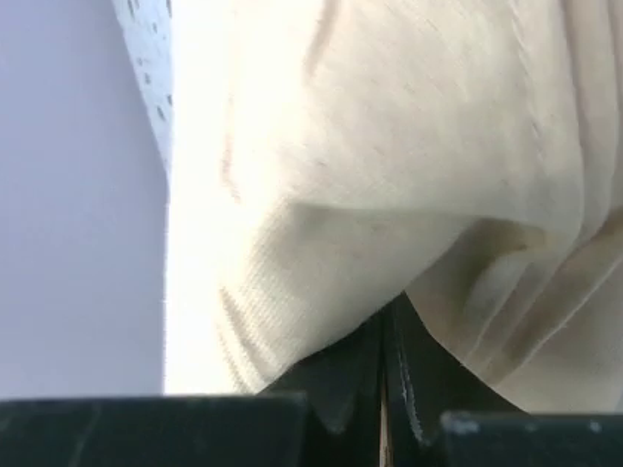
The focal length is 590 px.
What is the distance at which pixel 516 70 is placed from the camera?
0.089 meters

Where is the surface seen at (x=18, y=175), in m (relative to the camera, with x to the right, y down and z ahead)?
(-0.320, -0.064, 0.686)

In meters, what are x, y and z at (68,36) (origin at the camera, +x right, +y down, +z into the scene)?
(-0.263, -0.216, 0.673)

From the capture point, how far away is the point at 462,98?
0.090 m

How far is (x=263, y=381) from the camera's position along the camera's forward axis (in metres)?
0.096

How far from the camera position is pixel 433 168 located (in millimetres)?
90

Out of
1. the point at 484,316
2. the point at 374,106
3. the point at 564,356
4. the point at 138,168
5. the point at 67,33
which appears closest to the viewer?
the point at 374,106

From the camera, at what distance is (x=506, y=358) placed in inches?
5.65

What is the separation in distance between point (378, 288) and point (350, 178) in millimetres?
20

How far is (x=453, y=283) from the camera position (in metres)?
0.126

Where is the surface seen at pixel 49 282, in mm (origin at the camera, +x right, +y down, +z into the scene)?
(-303, 57, 724)

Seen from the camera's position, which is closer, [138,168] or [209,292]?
[209,292]

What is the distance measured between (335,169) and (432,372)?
0.113 feet

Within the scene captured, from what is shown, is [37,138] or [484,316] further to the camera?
[37,138]

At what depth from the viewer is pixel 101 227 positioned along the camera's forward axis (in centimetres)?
73.4

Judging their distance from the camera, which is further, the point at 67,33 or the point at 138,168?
the point at 138,168

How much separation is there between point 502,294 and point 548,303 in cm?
2.0

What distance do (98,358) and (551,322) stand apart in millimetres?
722

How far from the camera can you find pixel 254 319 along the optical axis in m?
0.093

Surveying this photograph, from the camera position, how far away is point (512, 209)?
0.096m

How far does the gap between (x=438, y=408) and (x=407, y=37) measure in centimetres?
5.6

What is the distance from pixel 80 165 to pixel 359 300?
0.673 metres

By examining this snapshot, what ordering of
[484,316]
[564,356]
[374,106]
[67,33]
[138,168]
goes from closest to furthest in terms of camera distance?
[374,106] < [484,316] < [564,356] < [67,33] < [138,168]
